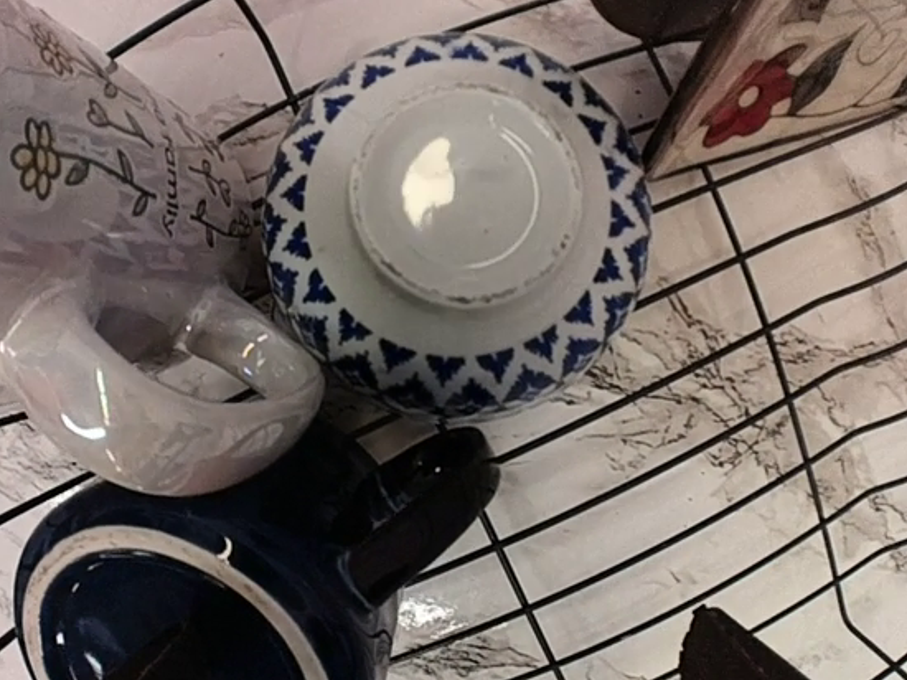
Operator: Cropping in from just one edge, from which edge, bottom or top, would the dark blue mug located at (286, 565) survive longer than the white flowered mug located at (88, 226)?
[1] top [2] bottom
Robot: [1] top
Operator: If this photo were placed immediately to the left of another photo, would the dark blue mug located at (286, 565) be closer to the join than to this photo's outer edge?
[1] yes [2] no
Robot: [2] no
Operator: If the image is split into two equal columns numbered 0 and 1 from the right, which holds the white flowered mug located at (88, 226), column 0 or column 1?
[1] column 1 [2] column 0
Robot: [1] column 1
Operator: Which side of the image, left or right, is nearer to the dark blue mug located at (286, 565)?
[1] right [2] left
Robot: [2] left
